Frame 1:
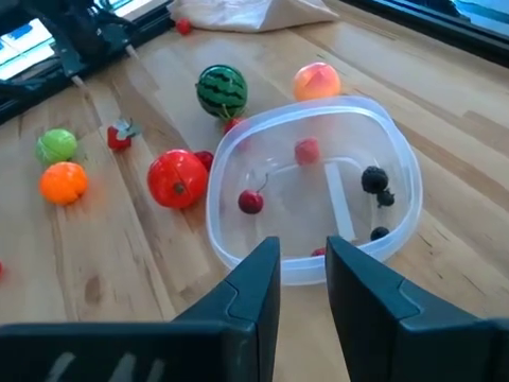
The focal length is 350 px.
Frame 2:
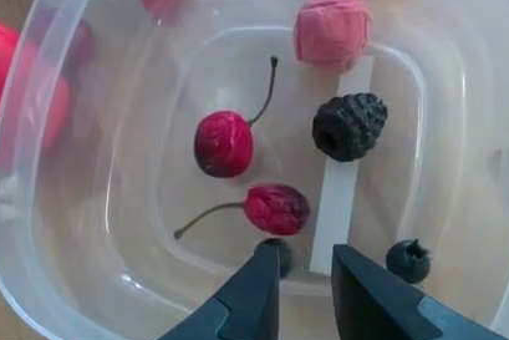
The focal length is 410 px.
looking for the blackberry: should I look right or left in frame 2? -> right
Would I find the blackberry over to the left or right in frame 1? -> right
